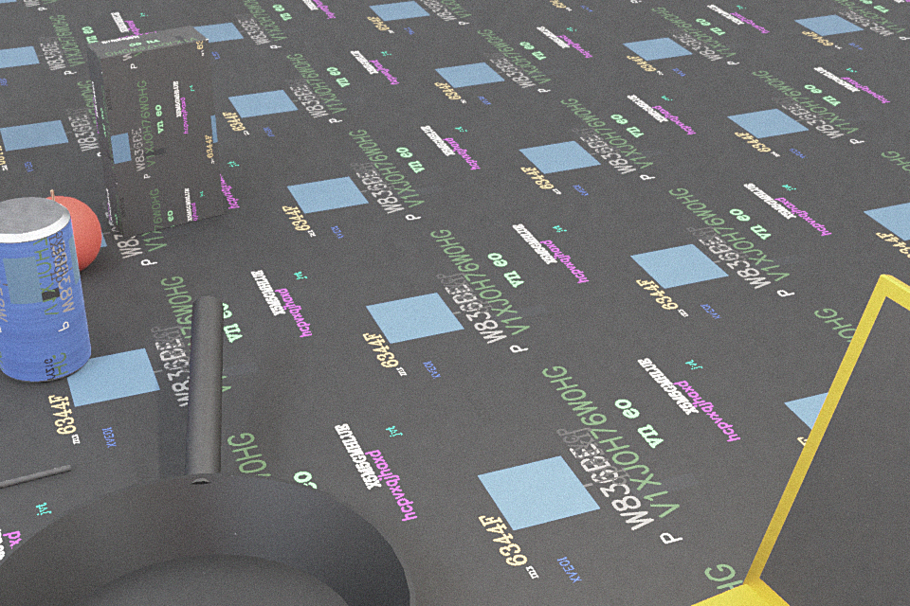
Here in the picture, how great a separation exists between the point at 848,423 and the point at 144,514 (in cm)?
41.2

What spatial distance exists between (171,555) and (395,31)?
962mm

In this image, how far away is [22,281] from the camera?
37.75 inches

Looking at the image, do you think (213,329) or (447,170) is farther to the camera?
(447,170)

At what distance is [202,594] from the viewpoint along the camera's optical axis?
809mm

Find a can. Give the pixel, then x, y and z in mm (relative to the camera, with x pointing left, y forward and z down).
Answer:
(40, 293), at (289, 967, -7)

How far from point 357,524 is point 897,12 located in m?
1.21

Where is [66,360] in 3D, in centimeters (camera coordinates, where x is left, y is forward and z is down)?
(28.0, 100.3, 4.1)

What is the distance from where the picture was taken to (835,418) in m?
0.76

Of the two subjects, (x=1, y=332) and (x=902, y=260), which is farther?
(x=902, y=260)

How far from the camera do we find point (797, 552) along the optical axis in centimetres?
77.6

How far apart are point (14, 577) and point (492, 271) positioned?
0.50 meters

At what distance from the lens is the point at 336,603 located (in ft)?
2.63

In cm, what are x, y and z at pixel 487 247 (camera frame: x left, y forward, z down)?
(-2.8, 119.0, -4.8)

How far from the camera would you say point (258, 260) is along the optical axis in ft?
3.83

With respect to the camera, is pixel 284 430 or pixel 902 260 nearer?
pixel 284 430

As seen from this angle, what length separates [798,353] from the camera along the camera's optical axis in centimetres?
104.5

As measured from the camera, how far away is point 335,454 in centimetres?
93.4
